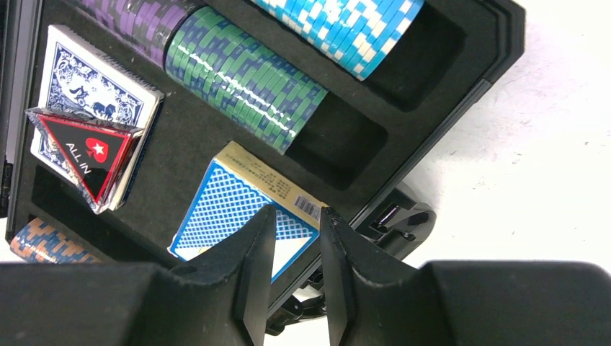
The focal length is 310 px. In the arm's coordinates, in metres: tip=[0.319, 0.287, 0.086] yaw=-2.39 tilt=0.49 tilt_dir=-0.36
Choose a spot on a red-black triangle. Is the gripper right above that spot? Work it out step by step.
Red-black triangle: at (83, 140)
Spot straight below the gripper: (304, 195)
Offset right in the image ≈ -0.125 m
Offset up in the image ≈ 0.021 m
Image right, in the arm's axes = (cos(yaw), sin(yaw)) = (cos(-2.39), sin(-2.39)) = (-0.731, -0.683)
Image up, in the arm's axes = (-sin(yaw), cos(yaw)) = (0.683, -0.731)
Move = offset right * image right + offset up * image up = -0.125 * (-0.731, -0.683) + 0.021 * (0.683, -0.731) = (0.106, 0.070) m
New position = tip + move = (0.319, 0.287) + (0.106, 0.070) = (0.425, 0.357) m
Distance to move = sqrt(0.106^2 + 0.070^2) = 0.127 m
Lined up (within 0.02 m)? 0.127 >= 0.02, so no
